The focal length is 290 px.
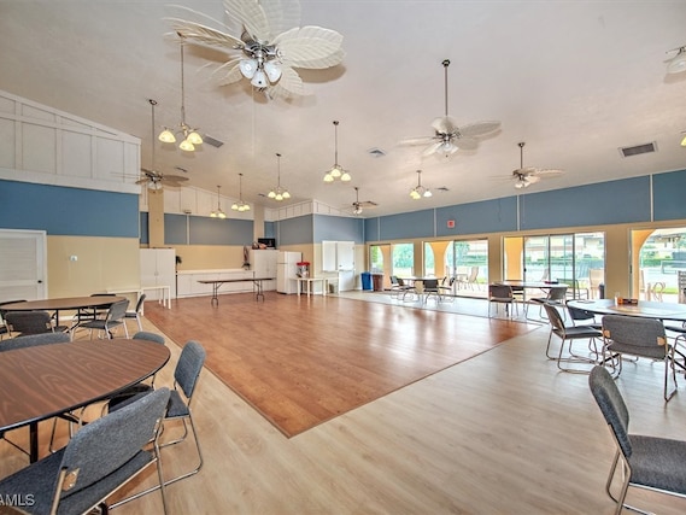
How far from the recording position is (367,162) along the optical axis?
758cm

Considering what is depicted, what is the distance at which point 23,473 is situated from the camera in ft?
4.29

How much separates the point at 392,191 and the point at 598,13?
661 centimetres

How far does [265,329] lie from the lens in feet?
19.1

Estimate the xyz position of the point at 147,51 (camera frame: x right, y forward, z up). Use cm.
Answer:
(-291, 430, 307)

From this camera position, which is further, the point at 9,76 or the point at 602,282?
the point at 602,282

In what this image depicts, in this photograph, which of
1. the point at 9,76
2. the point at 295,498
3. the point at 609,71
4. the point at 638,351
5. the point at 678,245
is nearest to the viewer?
the point at 295,498

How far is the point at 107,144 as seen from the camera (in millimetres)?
6882

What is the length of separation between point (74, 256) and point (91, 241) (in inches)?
17.6

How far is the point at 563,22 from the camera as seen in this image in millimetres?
3310

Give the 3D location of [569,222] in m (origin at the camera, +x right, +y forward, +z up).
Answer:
(6.18, 8.13, 0.96)

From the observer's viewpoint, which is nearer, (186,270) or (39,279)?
(39,279)

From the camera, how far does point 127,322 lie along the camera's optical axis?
6.69 metres

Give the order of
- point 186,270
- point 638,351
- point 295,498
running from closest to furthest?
point 295,498 < point 638,351 < point 186,270

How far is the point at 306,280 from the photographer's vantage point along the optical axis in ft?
36.8

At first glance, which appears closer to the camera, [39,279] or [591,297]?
[39,279]

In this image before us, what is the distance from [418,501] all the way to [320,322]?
483 centimetres

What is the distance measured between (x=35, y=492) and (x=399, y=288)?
8.27m

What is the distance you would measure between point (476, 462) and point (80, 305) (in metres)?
5.18

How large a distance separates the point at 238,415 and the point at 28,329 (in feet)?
9.87

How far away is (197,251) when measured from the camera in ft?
37.2

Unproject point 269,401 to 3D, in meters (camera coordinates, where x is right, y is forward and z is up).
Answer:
(-0.74, 2.92, -1.43)

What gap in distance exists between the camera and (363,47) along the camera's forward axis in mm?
3817
